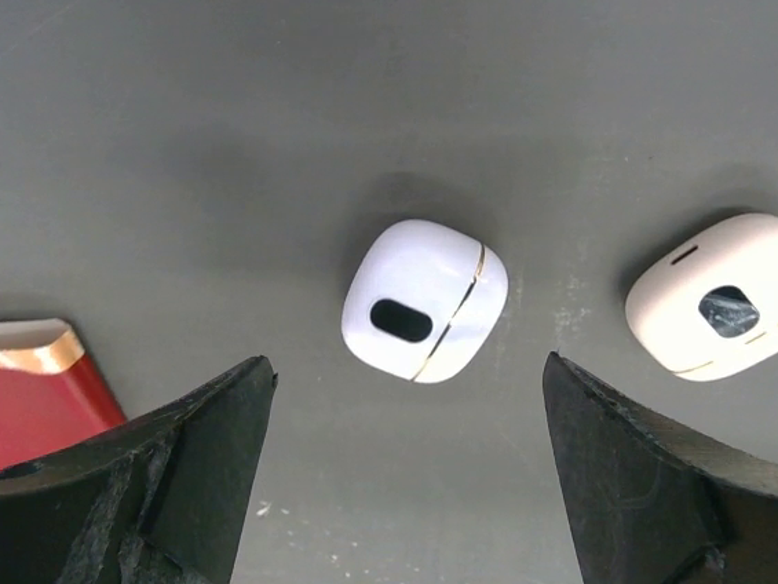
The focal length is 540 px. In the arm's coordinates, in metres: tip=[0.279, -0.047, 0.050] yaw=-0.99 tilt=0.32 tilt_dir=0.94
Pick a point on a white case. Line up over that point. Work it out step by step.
White case: pixel (426, 300)
Going straight down, the gripper lands at: (414, 332)
Error right in the picture ≈ 0.004 m
Error up in the picture ≈ 0.011 m
Picture right, in the arm's axes = (cos(yaw), sin(yaw)) = (cos(-0.99), sin(-0.99)) = (0.549, -0.836)
Picture up, in the arm's axes = (-sin(yaw), cos(yaw)) = (0.836, 0.549)
Move = error right × picture right + error up × picture up = 0.004 × (0.549, -0.836) + 0.011 × (0.836, 0.549) = (0.011, 0.003) m
Goal = tip + move = (0.279, -0.047) + (0.011, 0.003) = (0.290, -0.044) m
Distance to move = √(0.011² + 0.003²) = 0.011 m
Lined up to begin with (within 0.02 m)? 0.011 < 0.02, so yes
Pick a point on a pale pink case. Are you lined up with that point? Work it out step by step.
Pale pink case: pixel (730, 294)
Going straight down, the gripper lands at: (414, 332)
Error right in the picture ≈ 0.087 m
Error up in the picture ≈ 0.018 m
Picture right, in the arm's axes = (cos(yaw), sin(yaw)) = (cos(-0.99), sin(-0.99)) = (0.549, -0.836)
Picture up, in the arm's axes = (-sin(yaw), cos(yaw)) = (0.836, 0.549)
Move = error right × picture right + error up × picture up = 0.087 × (0.549, -0.836) + 0.018 × (0.836, 0.549) = (0.063, -0.063) m
Goal = tip + move = (0.279, -0.047) + (0.063, -0.063) = (0.342, -0.110) m
Distance to move = √(0.063² + (-0.063)²) = 0.089 m
Lined up (within 0.02 m)? 0.089 ≥ 0.02, so no
